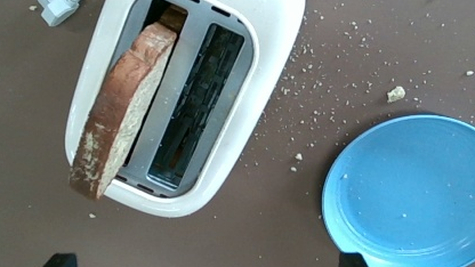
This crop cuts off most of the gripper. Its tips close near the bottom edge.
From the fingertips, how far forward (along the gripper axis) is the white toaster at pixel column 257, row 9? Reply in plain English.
Along the tool axis, the white toaster at pixel column 257, row 9 sits beyond the tool tip by 0.129 m.
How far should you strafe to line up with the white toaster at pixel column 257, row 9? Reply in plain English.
To be in line with the white toaster at pixel column 257, row 9, the fingertips should slide 0.023 m to the right.
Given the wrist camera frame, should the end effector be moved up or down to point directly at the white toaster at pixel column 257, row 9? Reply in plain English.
To be aimed dead at the white toaster at pixel column 257, row 9, I should move in my camera view up.
